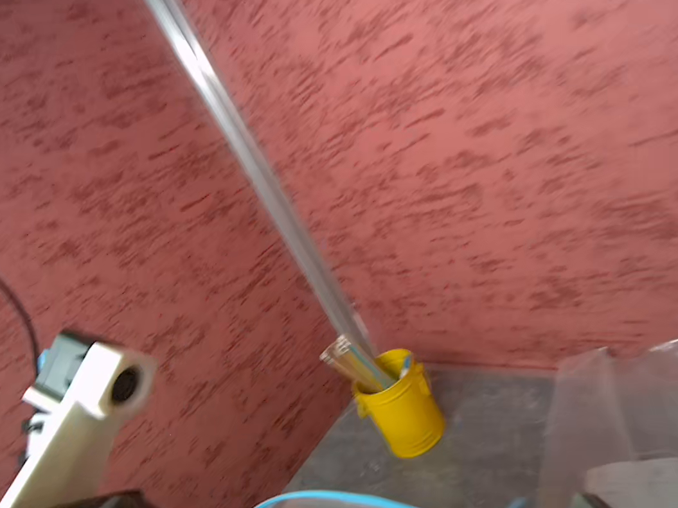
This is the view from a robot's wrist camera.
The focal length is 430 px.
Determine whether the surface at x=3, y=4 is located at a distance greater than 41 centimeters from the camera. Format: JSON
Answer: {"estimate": true}
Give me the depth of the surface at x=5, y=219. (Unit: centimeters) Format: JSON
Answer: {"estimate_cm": 57.6}
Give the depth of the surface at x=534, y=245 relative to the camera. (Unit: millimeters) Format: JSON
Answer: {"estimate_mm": 548}
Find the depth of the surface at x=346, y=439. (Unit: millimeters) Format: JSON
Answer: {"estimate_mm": 725}
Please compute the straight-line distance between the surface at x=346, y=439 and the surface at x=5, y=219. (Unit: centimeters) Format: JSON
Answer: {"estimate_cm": 57.6}
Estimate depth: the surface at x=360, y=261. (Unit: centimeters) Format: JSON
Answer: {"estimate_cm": 78.8}
